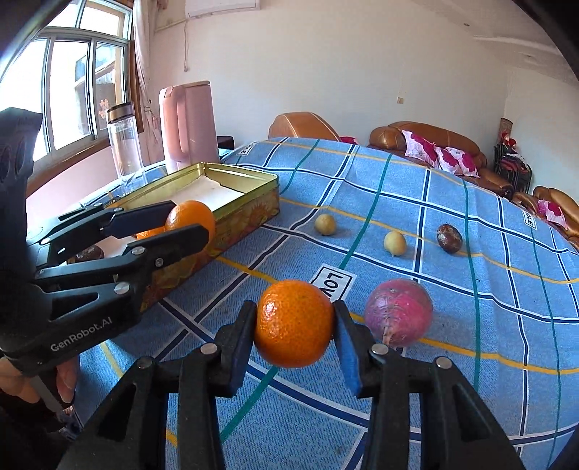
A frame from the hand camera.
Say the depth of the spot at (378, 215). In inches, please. 11.8 in
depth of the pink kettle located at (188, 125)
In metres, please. 0.374 m
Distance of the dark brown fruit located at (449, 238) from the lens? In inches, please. 9.0 in
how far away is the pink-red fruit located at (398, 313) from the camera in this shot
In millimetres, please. 127 mm
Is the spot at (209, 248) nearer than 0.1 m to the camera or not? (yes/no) No
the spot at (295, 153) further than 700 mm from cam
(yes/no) No
